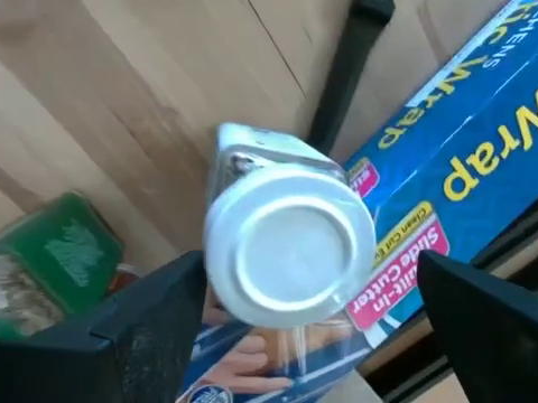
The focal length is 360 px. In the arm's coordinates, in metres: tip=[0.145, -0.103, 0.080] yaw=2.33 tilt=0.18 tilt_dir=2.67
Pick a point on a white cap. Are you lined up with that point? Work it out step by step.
White cap: pixel (289, 233)
Going straight down, the gripper lands at: (315, 265)
Offset right in the picture ≈ -0.010 m
Offset up in the picture ≈ 0.015 m
Picture right, in the arm's axes = (cos(yaw), sin(yaw)) = (cos(2.33), sin(2.33)) = (-0.688, 0.725)
Picture up, in the arm's axes = (-sin(yaw), cos(yaw)) = (-0.725, -0.688)
Move = offset right × picture right + offset up × picture up = -0.010 × (-0.688, 0.725) + 0.015 × (-0.725, -0.688) = (-0.004, -0.018) m
Target = tip + move = (0.145, -0.103) + (-0.004, -0.018) = (0.141, -0.121) m
Distance to move = √((-0.004)² + (-0.018)²) = 0.018 m
Lined up (within 0.02 m)? 0.018 < 0.02, so yes
